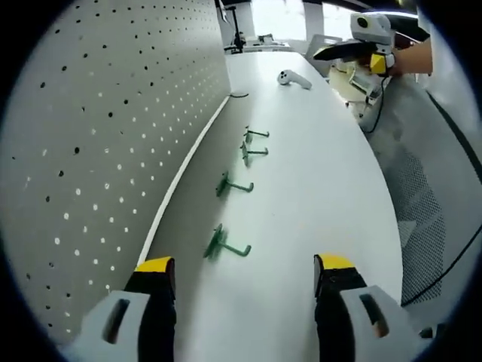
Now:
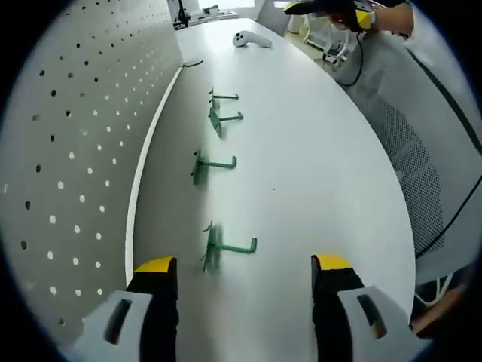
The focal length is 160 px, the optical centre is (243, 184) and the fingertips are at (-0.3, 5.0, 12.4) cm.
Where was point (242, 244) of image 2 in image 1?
[239, 247]
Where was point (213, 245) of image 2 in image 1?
[217, 242]
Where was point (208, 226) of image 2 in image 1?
[217, 227]
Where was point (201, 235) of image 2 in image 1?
[211, 232]
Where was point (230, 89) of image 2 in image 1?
[265, 126]
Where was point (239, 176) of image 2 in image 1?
[252, 198]
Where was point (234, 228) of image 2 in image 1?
[238, 235]
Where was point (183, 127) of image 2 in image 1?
[219, 151]
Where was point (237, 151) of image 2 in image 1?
[257, 179]
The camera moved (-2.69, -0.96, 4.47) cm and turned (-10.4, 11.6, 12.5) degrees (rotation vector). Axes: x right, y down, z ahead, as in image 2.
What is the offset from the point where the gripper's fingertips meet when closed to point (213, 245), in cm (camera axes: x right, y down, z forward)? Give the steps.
Same point in image 1: (217, 242)
Lens distortion: small
With the camera's turn undone = (217, 242) rotated by (10.4, -11.6, -12.5) degrees = (195, 221)
Shift in y = 221 − 245 = -24 px
Pixels from centre = 221 − 184 = 37 px
Depth = (focal length × move down − pixels from centre × move ahead) ÷ shift = (160 × (-0.96) − 37 × 4.47) ÷ (-24) = (-153.6 − 165.39) ÷ (-24) = -318.99 ÷ (-24) = 13.3 cm
Right of the camera ≈ -2.6 cm
Down from the camera ≈ 5.4 cm
From the fingertips = (right, down, depth) − fingertips = (-2.6, 5.4, 13.3) − (-0.3, 5.0, 12.4) = (-2.3, 0.4, 0.9) cm
Between the fingers? maybe
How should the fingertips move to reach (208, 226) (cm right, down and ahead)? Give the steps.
Same point in image 1: (217, 227)
Lens distortion: small
With the camera's turn undone = (217, 227) rotated by (10.4, -11.6, -12.5) degrees = (191, 207)
Shift in y = 207 − 226 = -19 px
Pixels from centre = 207 − 184 = 23 px
Depth = (focal length × move down − pixels from centre × move ahead) ÷ shift = (160 × (-0.96) − 23 × 4.47) ÷ (-19) = (-153.6 − 102.81) ÷ (-19) = -256.41 ÷ (-19) = 13.5 cm
Right of the camera ≈ -3.1 cm
Down from the camera ≈ 3.7 cm
From the fingertips = (right, down, depth) − fingertips = (-3.1, 3.7, 13.5) − (-0.3, 5.0, 12.4) = (-2.8, -1.3, 1.1) cm
Between the fingers? maybe
